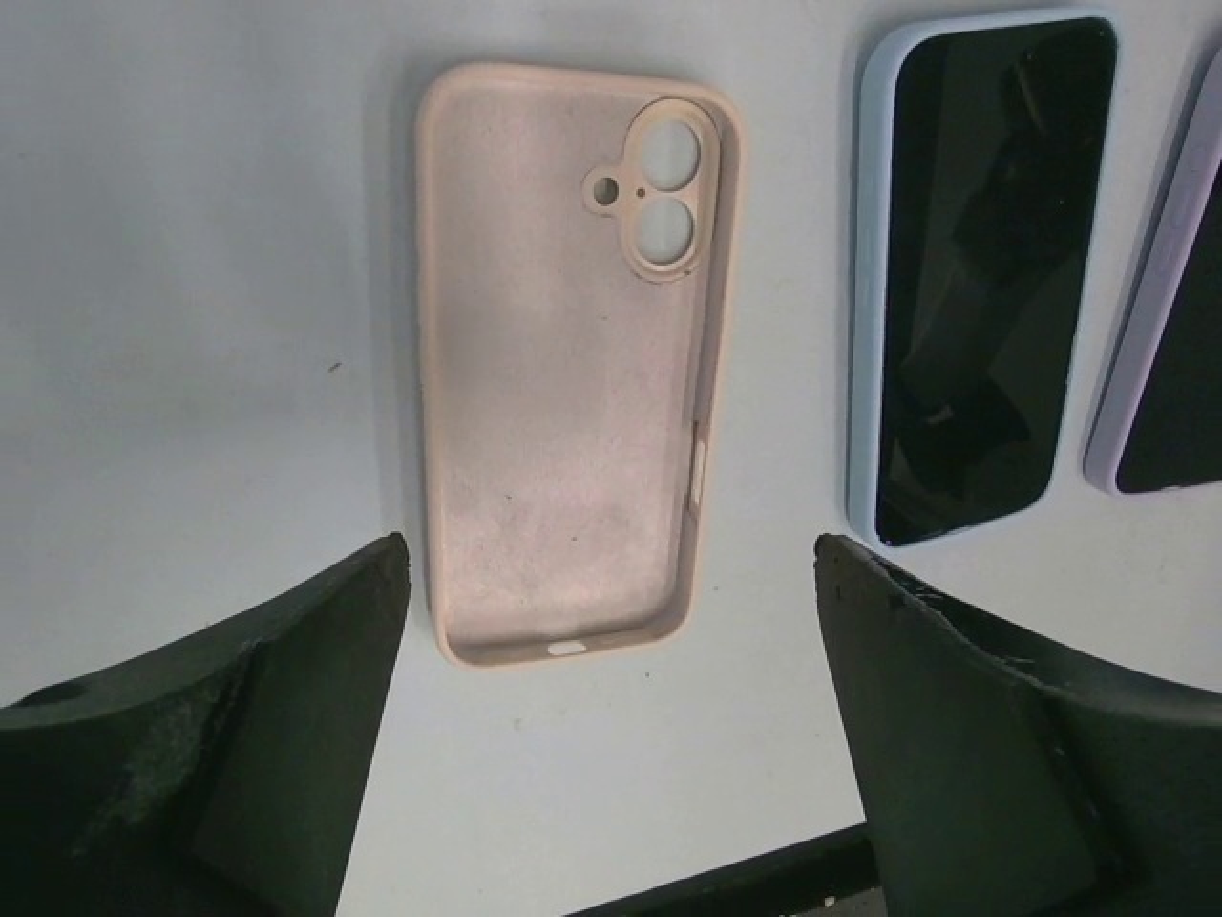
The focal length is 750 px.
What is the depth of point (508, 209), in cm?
17.4
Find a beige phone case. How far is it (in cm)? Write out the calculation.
Location: (569, 352)
Endpoints: (579, 71), (579, 652)
Apparent size = 652 − 71 = 581 px
True size ≈ 15.8 cm
Depth = focal length × true size ÷ apparent size = 750 × 15.8 ÷ 581 = 20.4 cm
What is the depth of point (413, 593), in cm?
20.5
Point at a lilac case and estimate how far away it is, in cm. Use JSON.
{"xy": [1138, 362], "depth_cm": 24.8}
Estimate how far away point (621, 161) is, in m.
0.178
